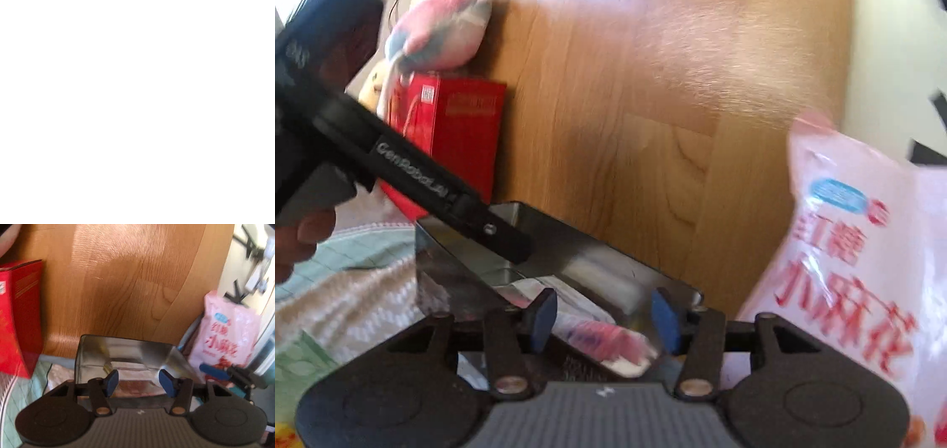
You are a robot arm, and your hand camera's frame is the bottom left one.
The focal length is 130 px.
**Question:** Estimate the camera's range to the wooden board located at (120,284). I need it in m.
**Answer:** About 0.207 metres.

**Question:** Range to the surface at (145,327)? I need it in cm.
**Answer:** About 28.8 centimetres.

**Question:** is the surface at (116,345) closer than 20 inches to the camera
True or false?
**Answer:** True.

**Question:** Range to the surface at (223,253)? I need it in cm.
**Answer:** About 18.6 centimetres.

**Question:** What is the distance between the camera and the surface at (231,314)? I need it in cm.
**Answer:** About 24.1 centimetres.

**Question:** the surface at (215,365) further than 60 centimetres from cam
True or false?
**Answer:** False.

